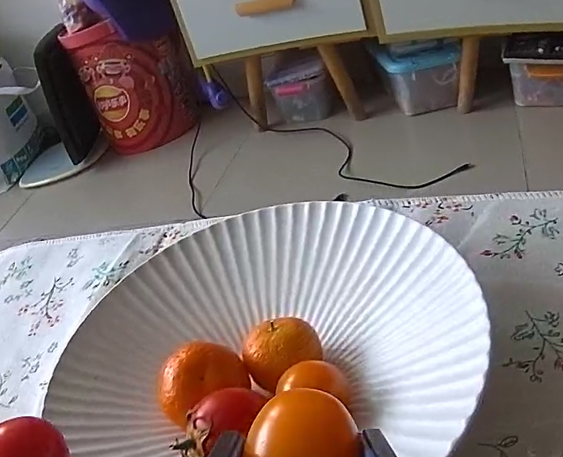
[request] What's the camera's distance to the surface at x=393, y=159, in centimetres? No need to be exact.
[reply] ~107 centimetres.
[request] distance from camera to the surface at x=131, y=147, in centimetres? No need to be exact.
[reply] ~139 centimetres.
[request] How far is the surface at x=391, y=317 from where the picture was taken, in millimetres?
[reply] ~263 millimetres.
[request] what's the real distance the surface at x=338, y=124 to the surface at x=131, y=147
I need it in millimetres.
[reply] ~510 millimetres.
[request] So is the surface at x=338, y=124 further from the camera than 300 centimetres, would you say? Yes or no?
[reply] No.
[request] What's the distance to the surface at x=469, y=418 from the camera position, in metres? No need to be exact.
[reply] ~0.19 metres.
